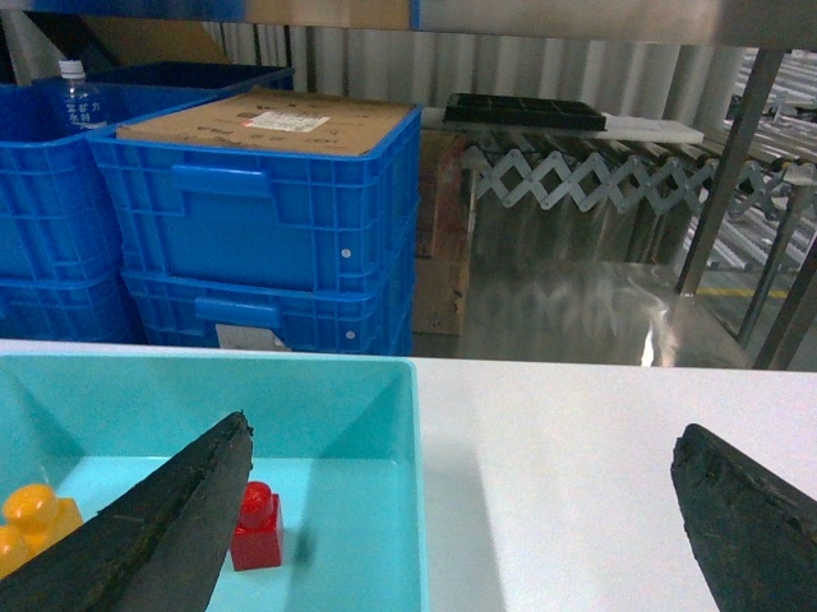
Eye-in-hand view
Move the end effector until it points at the blue box at pixel (97, 455) — how far in each direction, sideways and vertical? Give it in meters. No need to be exact.
0.27 m left, 0.24 m down.

Move the end effector until it points at the small glossy red plastic brick — how far in each direction, sideways and vertical? Give it in meters. No need to be exact.
0.11 m left, 0.23 m down.

What's the range from the camera to the small glossy red plastic brick? Give it in meters. No need to be exact.
0.33 m.

